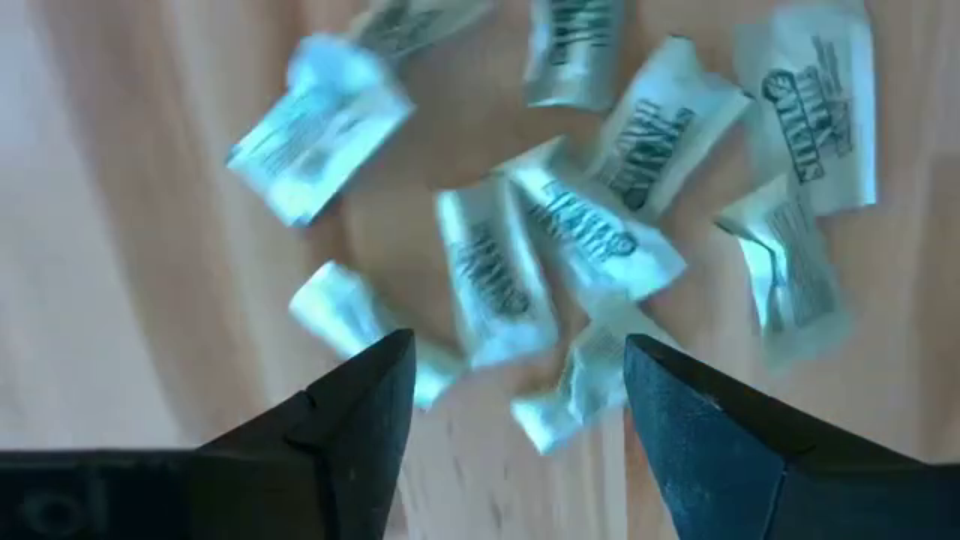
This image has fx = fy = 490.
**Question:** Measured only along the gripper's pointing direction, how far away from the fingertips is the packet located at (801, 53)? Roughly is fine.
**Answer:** Around 5 centimeters to go.

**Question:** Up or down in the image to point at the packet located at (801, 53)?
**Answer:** Up from the camera's view.

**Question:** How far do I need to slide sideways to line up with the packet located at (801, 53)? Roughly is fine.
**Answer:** Best guess: 8 centimeters right.

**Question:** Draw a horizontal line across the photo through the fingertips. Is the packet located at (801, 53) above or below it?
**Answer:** The packet located at (801, 53) appears above the fingertips in the photo.

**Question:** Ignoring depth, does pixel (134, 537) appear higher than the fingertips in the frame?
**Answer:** No.

